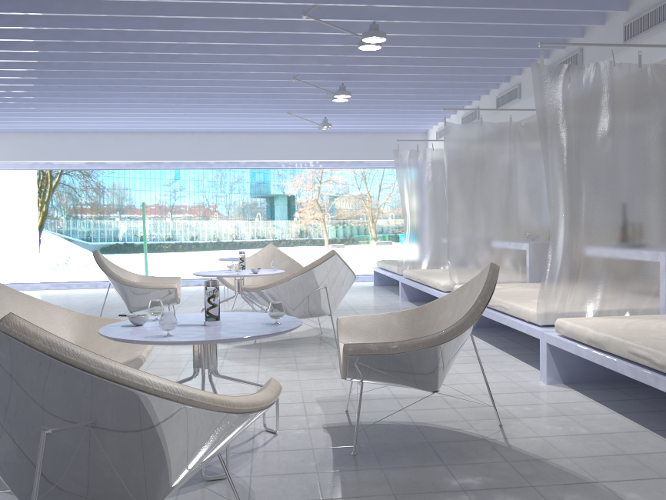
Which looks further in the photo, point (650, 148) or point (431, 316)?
point (650, 148)

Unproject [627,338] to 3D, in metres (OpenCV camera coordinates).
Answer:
(1.36, 0.41, 3.11)

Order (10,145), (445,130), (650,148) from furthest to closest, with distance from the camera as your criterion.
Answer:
(10,145) → (445,130) → (650,148)

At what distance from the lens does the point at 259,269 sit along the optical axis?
19.5 feet

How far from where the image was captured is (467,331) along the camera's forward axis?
2.78 m

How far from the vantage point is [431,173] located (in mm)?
8307

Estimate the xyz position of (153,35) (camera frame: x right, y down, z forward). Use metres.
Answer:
(-1.46, -1.74, 5.59)

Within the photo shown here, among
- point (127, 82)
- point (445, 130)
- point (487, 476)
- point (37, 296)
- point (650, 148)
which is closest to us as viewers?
point (487, 476)

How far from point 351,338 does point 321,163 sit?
7.98m

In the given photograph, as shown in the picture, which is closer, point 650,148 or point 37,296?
point 650,148

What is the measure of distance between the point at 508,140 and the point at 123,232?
836 centimetres

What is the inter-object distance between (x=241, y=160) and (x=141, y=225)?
9.13 ft

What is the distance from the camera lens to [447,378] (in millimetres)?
4120

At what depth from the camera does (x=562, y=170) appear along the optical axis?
3911 mm

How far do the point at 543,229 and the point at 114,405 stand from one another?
17.3 feet

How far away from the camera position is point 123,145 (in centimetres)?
1073

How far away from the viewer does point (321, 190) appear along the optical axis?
42.0 ft

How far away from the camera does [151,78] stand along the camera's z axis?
6960mm

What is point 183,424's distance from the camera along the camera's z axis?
5.41ft

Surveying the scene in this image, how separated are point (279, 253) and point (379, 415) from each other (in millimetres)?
4238

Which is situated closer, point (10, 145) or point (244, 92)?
point (244, 92)

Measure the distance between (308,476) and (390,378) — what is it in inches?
20.7

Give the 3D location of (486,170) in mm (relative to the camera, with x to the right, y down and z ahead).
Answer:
(1397, -725, 6174)
